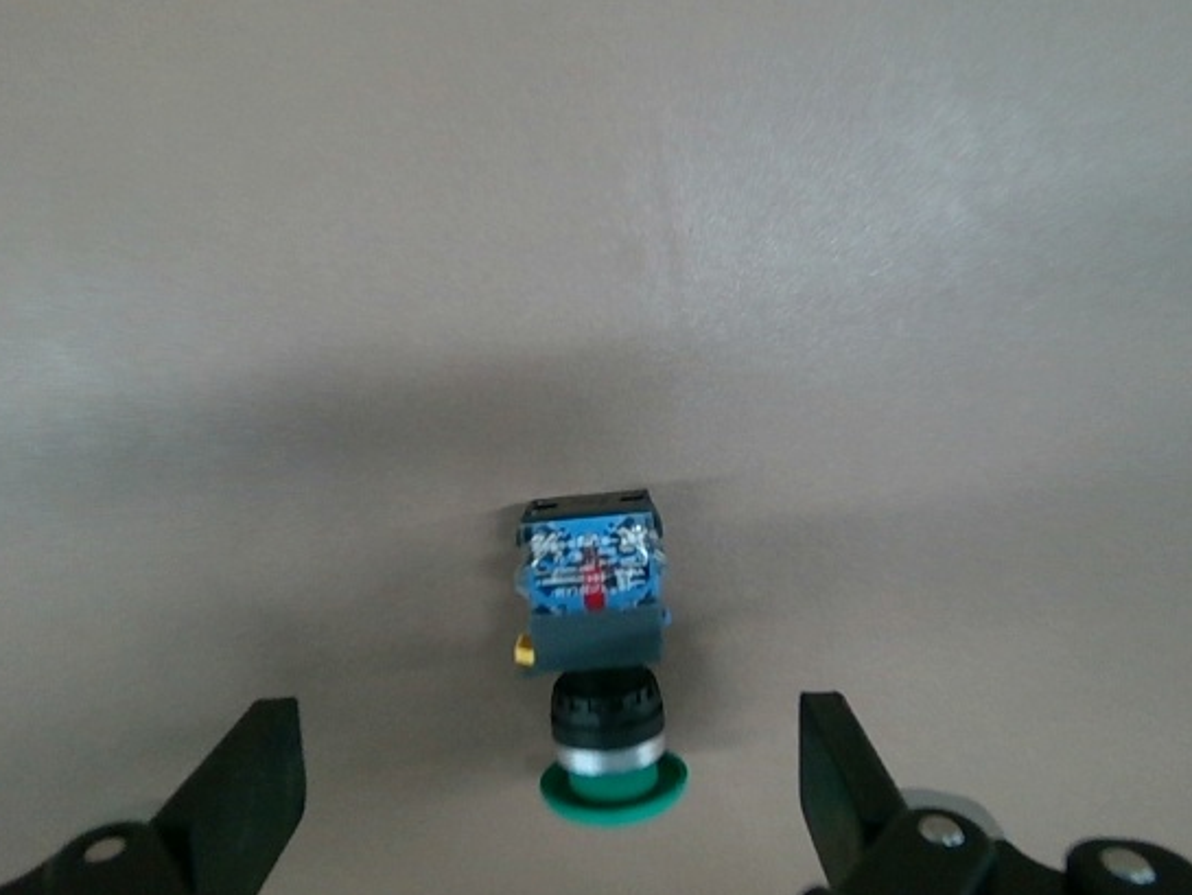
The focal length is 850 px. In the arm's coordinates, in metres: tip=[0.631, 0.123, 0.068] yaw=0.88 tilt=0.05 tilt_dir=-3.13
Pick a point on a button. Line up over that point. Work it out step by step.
Button: at (596, 644)
Spot straight below the gripper: (566, 631)
Offset right in the picture ≈ 0.007 m
Offset up in the picture ≈ -0.003 m
Picture right, in the arm's axes = (cos(yaw), sin(yaw)) = (cos(0.88), sin(0.88)) = (0.637, 0.771)
Picture up, in the arm's axes = (-sin(yaw), cos(yaw)) = (-0.771, 0.637)
Move = offset right * picture right + offset up * picture up = 0.007 * (0.637, 0.771) + (-0.003) * (-0.771, 0.637) = (0.007, 0.003) m
New position = tip + move = (0.631, 0.123) + (0.007, 0.003) = (0.638, 0.126) m
Length of the move = sqrt(0.007^2 + 0.003^2) = 0.008 m
Lined up already (within 0.02 m)? 0.008 < 0.02, so yes
